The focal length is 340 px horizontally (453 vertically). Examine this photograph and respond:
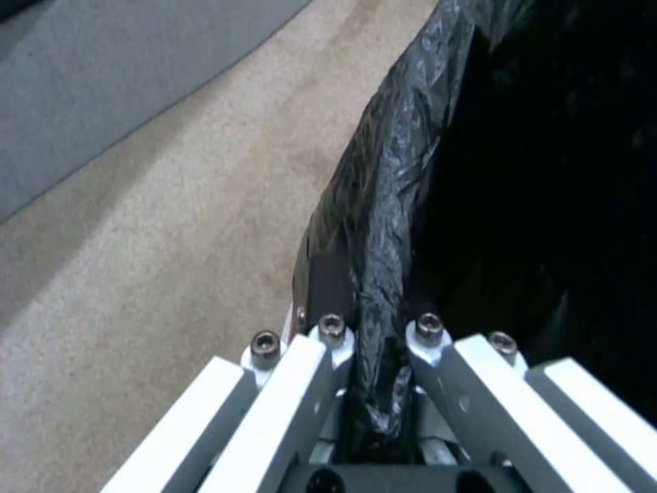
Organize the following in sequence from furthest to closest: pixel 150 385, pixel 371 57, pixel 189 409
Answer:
pixel 371 57 → pixel 150 385 → pixel 189 409

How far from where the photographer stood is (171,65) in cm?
51.7

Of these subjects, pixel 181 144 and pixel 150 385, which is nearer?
pixel 150 385

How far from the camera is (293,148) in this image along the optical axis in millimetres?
561

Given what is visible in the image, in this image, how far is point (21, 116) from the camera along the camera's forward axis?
388 mm

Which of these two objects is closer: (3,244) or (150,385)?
(150,385)

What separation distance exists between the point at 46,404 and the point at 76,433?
1.75 inches

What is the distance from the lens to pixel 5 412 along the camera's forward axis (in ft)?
1.158

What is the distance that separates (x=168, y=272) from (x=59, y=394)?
15.0 centimetres

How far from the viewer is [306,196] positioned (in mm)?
523

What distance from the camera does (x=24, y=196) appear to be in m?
0.439

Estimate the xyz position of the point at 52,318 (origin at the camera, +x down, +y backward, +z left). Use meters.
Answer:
(0.065, -0.397, 0.333)

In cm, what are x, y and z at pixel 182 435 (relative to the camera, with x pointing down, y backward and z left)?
(2.8, -6.5, 2.9)

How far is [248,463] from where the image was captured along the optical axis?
0.196ft

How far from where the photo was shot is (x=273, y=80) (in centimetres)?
62.1

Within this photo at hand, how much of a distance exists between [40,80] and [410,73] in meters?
0.465

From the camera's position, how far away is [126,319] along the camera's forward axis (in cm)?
41.0

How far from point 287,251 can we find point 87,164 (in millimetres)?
313

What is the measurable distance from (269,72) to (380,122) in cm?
56.8

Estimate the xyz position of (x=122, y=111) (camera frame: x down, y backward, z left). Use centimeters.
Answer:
(-14.9, -48.8, 30.5)

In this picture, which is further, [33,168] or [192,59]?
[192,59]

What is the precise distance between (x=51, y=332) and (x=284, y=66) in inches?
19.11

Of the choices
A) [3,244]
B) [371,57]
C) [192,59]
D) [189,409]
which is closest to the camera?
[189,409]
